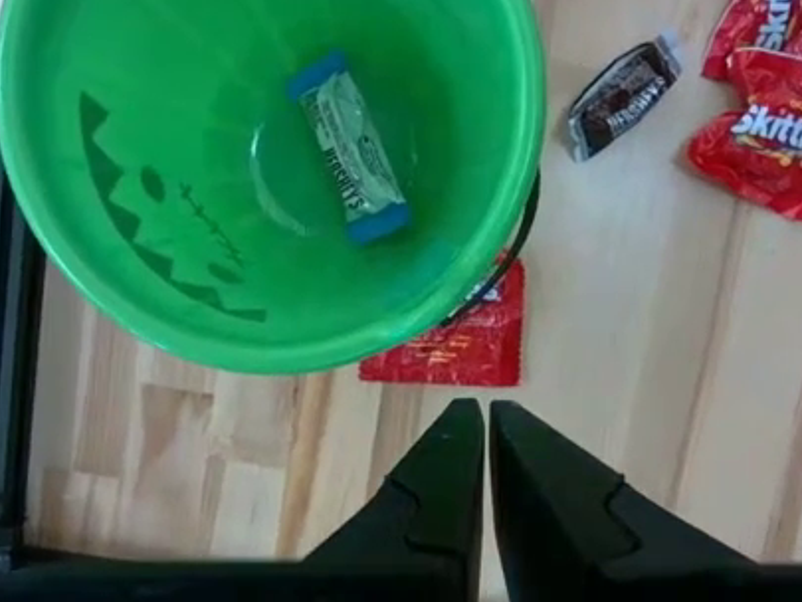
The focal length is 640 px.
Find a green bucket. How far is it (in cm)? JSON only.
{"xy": [88, 292], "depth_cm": 20.0}
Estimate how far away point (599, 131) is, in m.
0.309
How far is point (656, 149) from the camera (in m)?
0.324
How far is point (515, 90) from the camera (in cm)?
19.4
